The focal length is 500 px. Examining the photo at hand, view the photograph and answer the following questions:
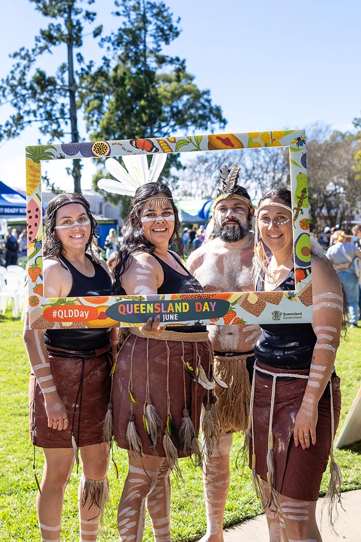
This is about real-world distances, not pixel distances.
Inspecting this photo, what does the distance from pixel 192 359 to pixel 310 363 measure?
0.52 meters

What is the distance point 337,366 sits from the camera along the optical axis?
20.8ft

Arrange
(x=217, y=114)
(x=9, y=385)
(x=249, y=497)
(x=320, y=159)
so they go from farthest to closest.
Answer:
(x=320, y=159) → (x=217, y=114) → (x=9, y=385) → (x=249, y=497)

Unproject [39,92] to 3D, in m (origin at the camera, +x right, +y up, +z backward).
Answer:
(-3.28, 4.15, -11.67)

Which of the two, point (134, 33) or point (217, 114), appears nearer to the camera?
point (217, 114)

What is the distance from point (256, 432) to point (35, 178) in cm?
139

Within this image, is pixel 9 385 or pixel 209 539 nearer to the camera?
pixel 209 539

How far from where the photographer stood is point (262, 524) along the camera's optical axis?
293 centimetres

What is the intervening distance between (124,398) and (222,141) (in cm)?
116

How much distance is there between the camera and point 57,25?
1374 centimetres

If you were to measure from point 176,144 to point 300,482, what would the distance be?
1389 millimetres

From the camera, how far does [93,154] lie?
2.00 meters

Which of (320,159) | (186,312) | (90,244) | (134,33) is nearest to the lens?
(186,312)

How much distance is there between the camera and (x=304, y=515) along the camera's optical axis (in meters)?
1.91

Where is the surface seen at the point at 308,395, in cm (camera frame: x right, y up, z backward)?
(50, -48, -195)

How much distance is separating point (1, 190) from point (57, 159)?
8.49m

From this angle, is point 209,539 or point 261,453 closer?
point 261,453

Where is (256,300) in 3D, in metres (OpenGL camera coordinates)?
(0.30, -0.11, -1.94)

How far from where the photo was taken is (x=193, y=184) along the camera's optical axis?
2309 mm

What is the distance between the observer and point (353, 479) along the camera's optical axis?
3393 millimetres

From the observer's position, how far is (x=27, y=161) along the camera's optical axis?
6.63 ft

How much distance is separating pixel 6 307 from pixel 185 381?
996cm

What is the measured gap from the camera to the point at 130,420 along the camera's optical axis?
7.02 feet
